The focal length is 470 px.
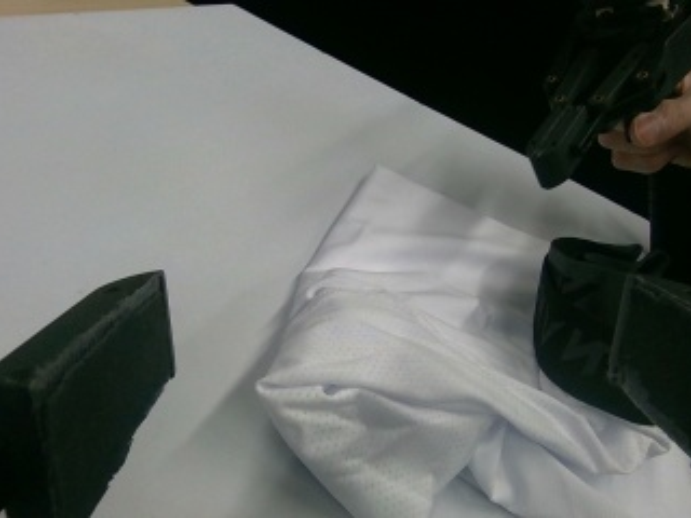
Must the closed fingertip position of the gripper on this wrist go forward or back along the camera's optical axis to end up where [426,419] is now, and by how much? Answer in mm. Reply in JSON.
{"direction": "forward", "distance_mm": 42}

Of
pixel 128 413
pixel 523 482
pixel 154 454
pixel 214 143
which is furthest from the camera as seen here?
pixel 214 143

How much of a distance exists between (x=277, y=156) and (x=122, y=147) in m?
0.094

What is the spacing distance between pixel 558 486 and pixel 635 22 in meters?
0.232

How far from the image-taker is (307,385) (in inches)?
5.83

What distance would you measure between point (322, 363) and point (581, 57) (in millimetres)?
232

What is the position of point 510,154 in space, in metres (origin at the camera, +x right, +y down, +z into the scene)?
(0.161, -0.102, 0.453)

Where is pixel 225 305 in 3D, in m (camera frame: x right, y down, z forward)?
(-0.052, 0.020, 0.202)

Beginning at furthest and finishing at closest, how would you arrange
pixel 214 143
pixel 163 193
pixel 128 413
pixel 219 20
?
pixel 219 20 → pixel 214 143 → pixel 163 193 → pixel 128 413

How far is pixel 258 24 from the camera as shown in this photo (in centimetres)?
50.7

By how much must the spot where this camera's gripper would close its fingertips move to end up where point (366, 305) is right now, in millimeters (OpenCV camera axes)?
(-3, 11, 65)

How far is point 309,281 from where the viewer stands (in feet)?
0.729

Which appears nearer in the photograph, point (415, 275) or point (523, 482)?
point (523, 482)

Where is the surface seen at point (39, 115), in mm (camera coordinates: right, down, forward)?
(-172, -81, 261)

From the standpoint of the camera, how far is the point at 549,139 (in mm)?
236

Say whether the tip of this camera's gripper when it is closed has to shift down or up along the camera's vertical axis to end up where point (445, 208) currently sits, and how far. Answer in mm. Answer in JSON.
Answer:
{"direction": "up", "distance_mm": 41}

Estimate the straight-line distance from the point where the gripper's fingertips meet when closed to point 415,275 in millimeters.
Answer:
149

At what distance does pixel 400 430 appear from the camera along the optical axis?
15.4 centimetres

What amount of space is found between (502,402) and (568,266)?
0.275 ft

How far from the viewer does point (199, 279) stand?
0.208m

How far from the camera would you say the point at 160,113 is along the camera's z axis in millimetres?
304

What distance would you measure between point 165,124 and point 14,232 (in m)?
0.128

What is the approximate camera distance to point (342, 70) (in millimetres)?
480

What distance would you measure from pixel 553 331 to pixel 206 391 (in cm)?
15.9

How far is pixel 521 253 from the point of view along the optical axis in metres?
0.312

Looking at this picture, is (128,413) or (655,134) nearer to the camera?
(128,413)

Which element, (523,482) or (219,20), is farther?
(219,20)
